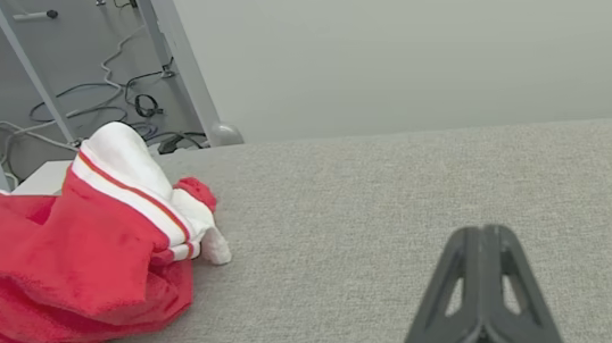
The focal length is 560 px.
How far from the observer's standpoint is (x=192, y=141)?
1.218 m

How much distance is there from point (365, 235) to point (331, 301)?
0.055m

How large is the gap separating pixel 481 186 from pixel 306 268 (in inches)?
5.06

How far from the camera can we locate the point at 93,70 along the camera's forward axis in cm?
194.9

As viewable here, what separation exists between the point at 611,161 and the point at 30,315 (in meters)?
0.347

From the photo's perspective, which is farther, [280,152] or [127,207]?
[280,152]

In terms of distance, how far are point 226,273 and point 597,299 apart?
0.217 m

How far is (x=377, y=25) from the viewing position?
0.664 metres

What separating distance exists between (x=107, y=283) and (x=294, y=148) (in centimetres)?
24.4

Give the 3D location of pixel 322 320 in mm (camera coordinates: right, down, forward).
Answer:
(8, 80, 300)

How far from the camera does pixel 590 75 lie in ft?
1.983

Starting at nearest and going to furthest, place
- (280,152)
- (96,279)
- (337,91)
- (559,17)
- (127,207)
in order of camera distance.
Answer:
(96,279), (127,207), (280,152), (559,17), (337,91)

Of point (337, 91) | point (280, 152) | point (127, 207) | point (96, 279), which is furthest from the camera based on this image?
point (337, 91)

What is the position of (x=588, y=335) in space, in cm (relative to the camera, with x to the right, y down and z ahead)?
(13.3, 8.0, 24.0)

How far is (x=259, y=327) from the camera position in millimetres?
309

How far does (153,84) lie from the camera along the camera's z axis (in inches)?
68.04

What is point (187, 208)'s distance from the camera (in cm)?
38.0

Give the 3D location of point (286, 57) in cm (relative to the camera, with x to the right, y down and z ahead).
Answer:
(-2.2, -14.2, 73.2)

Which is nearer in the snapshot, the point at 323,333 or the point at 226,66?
the point at 323,333

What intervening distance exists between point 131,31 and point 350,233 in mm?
2047

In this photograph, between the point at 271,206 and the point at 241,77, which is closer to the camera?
the point at 271,206

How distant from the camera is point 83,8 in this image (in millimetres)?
2558

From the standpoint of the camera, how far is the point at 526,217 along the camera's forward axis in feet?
1.058
